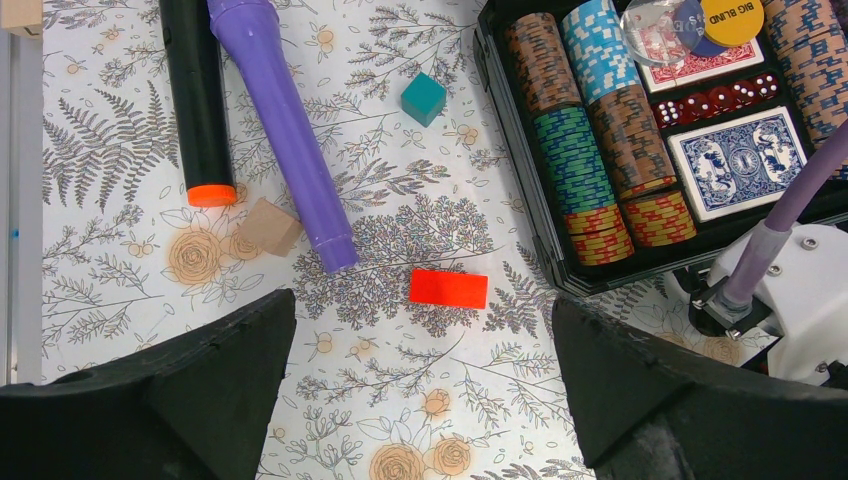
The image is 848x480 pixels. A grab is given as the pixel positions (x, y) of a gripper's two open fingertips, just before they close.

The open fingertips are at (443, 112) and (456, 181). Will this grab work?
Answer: No

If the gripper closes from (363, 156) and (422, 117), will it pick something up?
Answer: No

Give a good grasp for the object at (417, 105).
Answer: [[400, 87], [448, 123]]

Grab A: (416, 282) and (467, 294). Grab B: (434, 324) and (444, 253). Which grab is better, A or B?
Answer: B

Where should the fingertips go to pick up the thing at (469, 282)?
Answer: [[445, 319], [451, 259]]

